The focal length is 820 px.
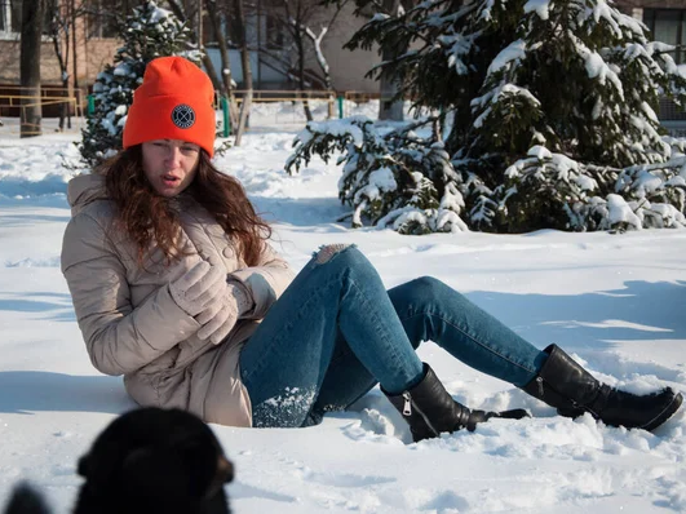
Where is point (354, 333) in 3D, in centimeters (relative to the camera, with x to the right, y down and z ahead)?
(4, 25, 265)

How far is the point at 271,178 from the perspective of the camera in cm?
1162

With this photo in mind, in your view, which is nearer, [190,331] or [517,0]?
[190,331]

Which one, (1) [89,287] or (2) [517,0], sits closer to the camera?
(1) [89,287]

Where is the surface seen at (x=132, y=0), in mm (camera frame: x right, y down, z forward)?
(-6911, -8416, 26842)

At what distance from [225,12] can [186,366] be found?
26665mm

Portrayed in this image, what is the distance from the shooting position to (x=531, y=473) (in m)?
2.35

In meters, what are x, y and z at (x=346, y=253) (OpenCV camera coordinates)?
(0.01, -0.01, 2.68)

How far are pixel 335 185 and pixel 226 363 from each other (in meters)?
8.82

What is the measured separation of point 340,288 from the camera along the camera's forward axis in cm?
262

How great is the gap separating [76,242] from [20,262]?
11.8ft

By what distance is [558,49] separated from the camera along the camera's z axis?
7432 mm

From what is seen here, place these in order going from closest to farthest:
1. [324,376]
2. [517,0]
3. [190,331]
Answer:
[190,331] < [324,376] < [517,0]

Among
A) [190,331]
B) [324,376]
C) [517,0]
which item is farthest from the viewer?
[517,0]

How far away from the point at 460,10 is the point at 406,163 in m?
1.68

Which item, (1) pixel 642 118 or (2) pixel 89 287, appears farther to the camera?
(1) pixel 642 118

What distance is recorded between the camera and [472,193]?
7940mm

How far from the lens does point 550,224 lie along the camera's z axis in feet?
25.5

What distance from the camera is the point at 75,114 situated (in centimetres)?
2619

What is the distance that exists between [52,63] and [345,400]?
102ft

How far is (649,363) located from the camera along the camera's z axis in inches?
142

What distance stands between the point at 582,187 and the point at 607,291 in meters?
2.70

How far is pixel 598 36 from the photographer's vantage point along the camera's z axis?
293 inches
